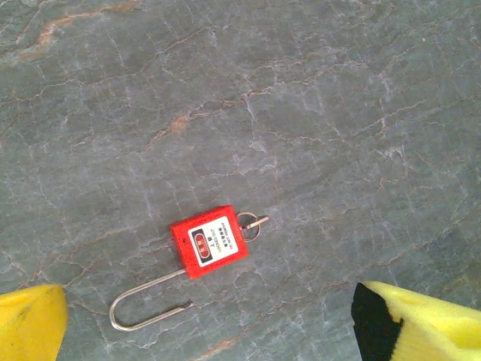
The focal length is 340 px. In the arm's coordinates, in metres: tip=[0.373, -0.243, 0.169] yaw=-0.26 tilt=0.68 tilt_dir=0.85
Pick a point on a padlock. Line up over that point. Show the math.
Padlock: pixel (210, 239)
Where the gripper would land: (137, 257)
Error right in the image ≈ 0.047 m
Error up in the image ≈ 0.013 m
Image right, in the arm's axes = (cos(yaw), sin(yaw)) = (cos(-0.26), sin(-0.26)) = (0.966, -0.257)
Image up, in the arm's axes = (-sin(yaw), cos(yaw)) = (0.257, 0.966)
Move = error right · image right + error up · image up = 0.047 · (0.966, -0.257) + 0.013 · (0.257, 0.966) = (0.049, 0.000) m
New position = tip + move = (0.373, -0.243) + (0.049, 0.000) = (0.422, -0.243) m
Length of the move = √(0.049² + 0.000²) = 0.049 m
Already lined up (within 0.02 m)? 0.049 ≥ 0.02, so no
